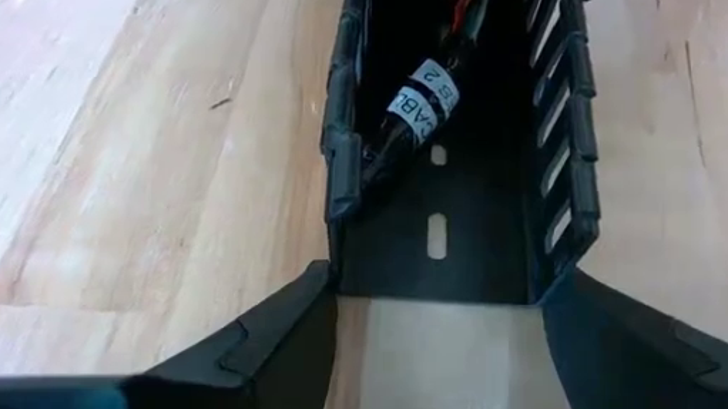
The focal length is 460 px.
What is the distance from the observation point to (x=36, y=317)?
111 millimetres

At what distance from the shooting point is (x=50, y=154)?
0.133 meters

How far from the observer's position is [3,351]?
108mm

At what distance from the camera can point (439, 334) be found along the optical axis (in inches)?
4.06

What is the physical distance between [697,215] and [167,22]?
6.71 inches

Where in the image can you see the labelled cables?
(416, 103)

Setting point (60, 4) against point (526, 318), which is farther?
point (60, 4)

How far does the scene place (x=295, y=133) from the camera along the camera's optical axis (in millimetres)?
132

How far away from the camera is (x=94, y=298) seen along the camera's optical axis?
0.369 ft

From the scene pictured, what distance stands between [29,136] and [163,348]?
0.254ft

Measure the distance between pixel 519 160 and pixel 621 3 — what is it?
0.272 feet

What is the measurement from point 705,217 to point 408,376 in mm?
88

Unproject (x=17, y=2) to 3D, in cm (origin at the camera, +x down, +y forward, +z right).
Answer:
(-6.9, 16.4, -11.7)

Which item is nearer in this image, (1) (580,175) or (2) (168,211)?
(1) (580,175)

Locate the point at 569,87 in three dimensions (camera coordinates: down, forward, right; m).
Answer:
(-0.025, 0.093, 0.043)

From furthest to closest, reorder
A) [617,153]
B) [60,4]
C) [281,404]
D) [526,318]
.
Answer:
[60,4] → [617,153] → [526,318] → [281,404]

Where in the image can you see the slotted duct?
(450,128)

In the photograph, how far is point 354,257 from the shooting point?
0.112 m

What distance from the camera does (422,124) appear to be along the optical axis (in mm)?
117
